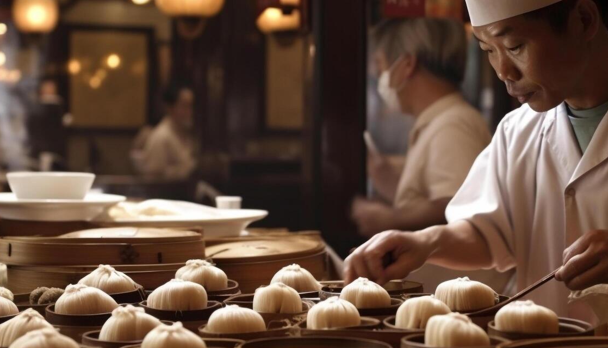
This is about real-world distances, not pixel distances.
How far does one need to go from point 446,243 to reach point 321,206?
445cm

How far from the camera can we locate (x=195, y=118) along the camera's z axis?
42.1 ft

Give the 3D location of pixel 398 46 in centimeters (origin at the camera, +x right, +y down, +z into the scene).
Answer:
(60, -81, 605)

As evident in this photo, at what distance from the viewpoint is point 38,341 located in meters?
1.50

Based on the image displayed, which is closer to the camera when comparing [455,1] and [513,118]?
[513,118]

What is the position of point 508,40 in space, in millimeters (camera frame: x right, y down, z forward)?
(572, -375, 2665)

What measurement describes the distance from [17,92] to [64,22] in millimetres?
1147

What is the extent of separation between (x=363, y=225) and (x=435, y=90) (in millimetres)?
990

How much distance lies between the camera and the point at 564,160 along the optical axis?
3.05 meters

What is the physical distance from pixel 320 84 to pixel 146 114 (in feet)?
22.2

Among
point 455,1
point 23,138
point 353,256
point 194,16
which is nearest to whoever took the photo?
point 353,256

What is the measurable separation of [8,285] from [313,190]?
476 cm

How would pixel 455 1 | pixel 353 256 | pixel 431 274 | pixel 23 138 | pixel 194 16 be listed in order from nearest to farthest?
pixel 353 256
pixel 431 274
pixel 455 1
pixel 194 16
pixel 23 138

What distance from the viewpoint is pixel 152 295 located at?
205 centimetres

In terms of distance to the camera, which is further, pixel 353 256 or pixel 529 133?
pixel 529 133

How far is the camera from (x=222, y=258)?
285 cm

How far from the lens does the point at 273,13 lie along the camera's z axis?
367 inches

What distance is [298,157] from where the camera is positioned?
11791 mm

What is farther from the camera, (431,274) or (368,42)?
(368,42)

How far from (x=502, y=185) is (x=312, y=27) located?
4157mm

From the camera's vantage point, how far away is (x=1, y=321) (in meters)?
2.00

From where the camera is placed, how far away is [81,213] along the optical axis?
11.1ft

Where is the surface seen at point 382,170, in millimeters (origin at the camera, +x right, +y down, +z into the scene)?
(567, -27, 6878)
